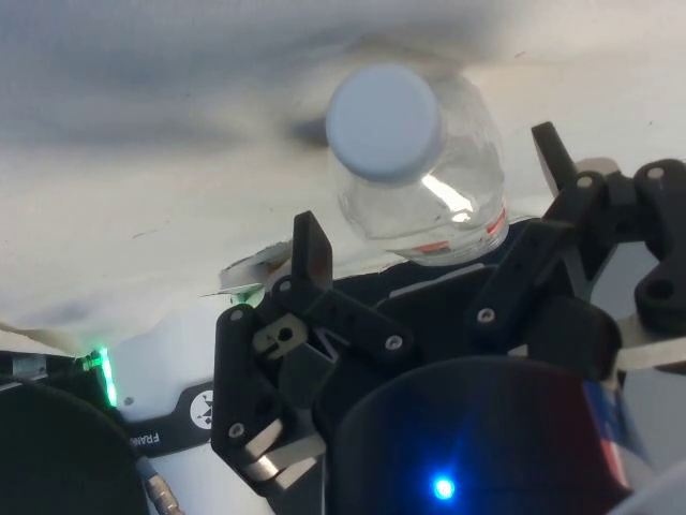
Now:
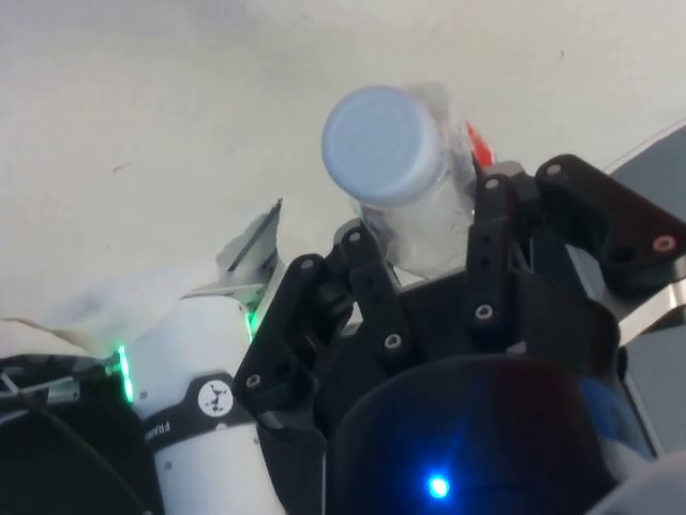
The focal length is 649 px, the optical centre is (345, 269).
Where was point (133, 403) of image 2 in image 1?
[116, 408]
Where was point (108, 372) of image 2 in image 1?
[86, 368]
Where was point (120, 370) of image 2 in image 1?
[100, 368]
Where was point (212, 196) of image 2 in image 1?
[233, 237]
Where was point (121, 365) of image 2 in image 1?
[102, 365]
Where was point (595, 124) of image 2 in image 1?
[645, 157]
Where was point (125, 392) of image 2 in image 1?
[108, 395]
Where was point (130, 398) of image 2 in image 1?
[113, 402]
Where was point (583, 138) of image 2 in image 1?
[627, 166]
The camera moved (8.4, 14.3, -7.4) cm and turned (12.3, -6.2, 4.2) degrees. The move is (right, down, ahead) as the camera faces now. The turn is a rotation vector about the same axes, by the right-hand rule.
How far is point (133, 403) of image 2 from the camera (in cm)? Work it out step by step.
Same point in image 1: (116, 408)
Lens distortion: small
Corrected for the turn = (116, 408) rotated by (-12.3, 6.2, -4.2) degrees = (195, 571)
Parallax in y = 571 - 403 = 168 px
Pixels from centre = 571 - 269 = 302 px
Depth = (focal length · move down - pixels from centre · move ahead) / parallax = (649 · 14.3 - 302 · (-7.4)) / 168 = (9280.7 - (-2234.8)) / 168 = 11515.5 / 168 = 68.5 cm
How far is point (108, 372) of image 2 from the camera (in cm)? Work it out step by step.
Same point in image 1: (86, 368)
Lens distortion: small
Corrected for the turn = (86, 368) rotated by (-12.3, 6.2, -4.2) degrees = (165, 528)
Parallax in y = 528 - 372 = 156 px
Pixels from centre = 528 - 269 = 259 px
Depth = (focal length · move down - pixels from centre · move ahead) / parallax = (649 · 14.3 - 259 · (-7.4)) / 156 = (9280.7 - (-1916.6)) / 156 = 11197.3 / 156 = 71.8 cm
